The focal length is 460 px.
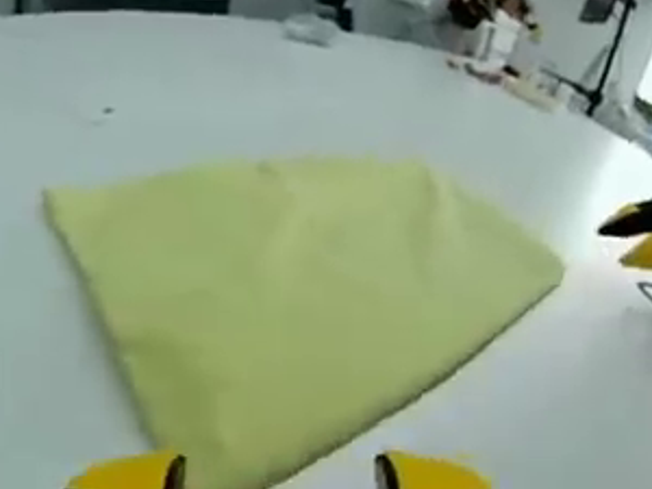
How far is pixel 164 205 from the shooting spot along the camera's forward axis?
28.8cm

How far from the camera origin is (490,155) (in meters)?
0.61

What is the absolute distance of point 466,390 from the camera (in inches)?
9.26

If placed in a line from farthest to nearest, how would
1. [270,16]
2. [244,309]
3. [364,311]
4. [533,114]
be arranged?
1. [270,16]
2. [533,114]
3. [364,311]
4. [244,309]

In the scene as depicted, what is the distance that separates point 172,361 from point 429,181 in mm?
319

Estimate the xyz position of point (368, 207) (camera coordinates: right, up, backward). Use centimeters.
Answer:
(3.3, 2.9, -36.3)

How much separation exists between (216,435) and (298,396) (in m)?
0.04

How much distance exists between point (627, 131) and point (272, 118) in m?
3.23

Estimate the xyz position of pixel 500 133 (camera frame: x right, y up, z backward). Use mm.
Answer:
(310, 194, -757)

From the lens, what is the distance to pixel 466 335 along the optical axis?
27.2 centimetres

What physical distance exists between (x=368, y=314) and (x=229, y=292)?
0.08 m

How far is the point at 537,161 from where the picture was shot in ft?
2.26

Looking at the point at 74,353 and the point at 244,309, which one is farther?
the point at 244,309

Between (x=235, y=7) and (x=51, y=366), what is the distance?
230.2 cm

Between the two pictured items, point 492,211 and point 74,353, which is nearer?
point 74,353

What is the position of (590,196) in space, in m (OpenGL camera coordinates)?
(0.412, 0.074, -0.633)

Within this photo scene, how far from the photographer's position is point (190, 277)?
0.24 m

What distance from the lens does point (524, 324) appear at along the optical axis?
30.2 centimetres

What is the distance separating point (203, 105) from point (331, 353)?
33.5cm

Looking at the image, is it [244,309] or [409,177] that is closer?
[244,309]

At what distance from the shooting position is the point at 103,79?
46.1 centimetres

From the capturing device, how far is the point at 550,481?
195 mm

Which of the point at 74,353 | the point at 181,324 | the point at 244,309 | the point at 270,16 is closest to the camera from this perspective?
the point at 74,353
